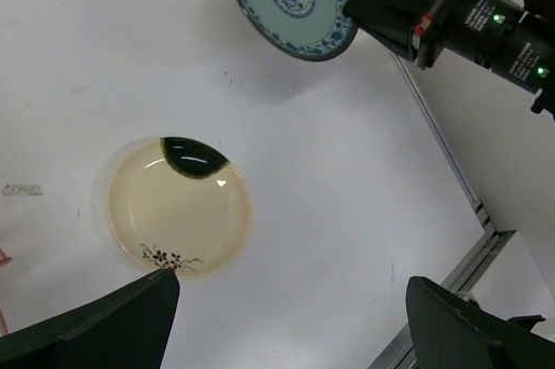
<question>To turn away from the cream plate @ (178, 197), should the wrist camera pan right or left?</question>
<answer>Right</answer>
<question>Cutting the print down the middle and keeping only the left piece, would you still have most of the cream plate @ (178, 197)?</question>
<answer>Yes</answer>
